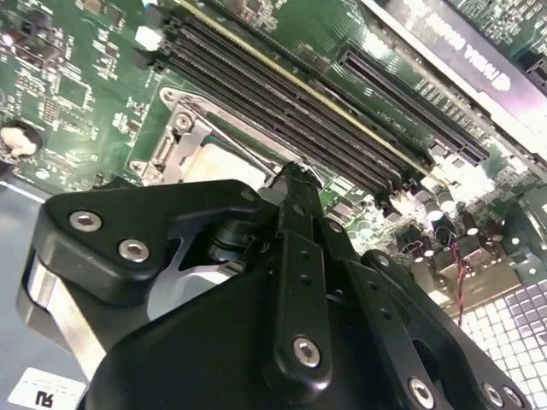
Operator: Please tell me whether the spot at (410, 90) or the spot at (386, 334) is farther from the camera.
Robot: Comparing the spot at (410, 90) with the spot at (386, 334), the object at greater depth is the spot at (410, 90).
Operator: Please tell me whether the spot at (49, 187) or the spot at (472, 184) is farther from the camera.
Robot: Comparing the spot at (49, 187) with the spot at (472, 184), the object at greater depth is the spot at (49, 187).
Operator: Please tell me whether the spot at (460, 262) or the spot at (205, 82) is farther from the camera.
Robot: Comparing the spot at (460, 262) with the spot at (205, 82), the object at greater depth is the spot at (460, 262).
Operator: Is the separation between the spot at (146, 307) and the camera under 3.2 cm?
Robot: no
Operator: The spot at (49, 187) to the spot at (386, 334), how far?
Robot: The distance from the spot at (49, 187) to the spot at (386, 334) is 23.8 cm.
